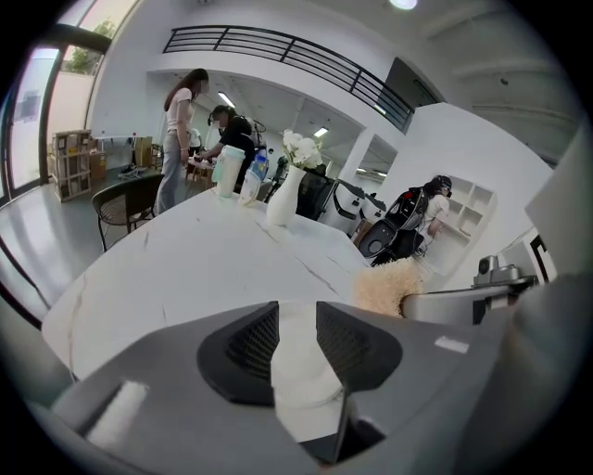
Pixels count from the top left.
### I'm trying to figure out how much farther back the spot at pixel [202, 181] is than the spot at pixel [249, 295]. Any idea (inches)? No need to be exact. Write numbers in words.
One hundred two inches

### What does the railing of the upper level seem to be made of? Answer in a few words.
Black painted metal

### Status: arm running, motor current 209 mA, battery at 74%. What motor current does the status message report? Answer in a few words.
209 mA

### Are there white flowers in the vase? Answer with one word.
Yes

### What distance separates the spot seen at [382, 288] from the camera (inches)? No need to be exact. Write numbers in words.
Five inches

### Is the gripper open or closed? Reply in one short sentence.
The gripper is open, with a gap between its jaws.

